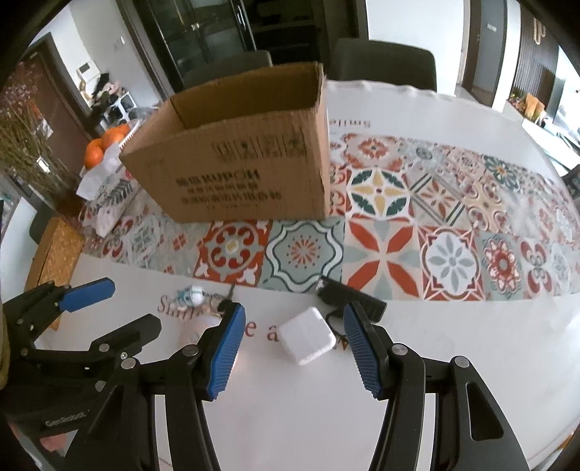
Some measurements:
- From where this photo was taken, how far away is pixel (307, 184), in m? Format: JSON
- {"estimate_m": 0.212}
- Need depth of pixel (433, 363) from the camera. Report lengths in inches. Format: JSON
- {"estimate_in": 2.7}
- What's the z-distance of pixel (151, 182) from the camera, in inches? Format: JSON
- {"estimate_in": 8.9}
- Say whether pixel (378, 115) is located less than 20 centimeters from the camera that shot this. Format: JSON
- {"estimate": false}
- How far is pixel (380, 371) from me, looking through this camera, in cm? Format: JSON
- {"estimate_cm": 6.7}
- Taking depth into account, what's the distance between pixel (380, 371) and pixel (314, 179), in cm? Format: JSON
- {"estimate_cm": 17.5}
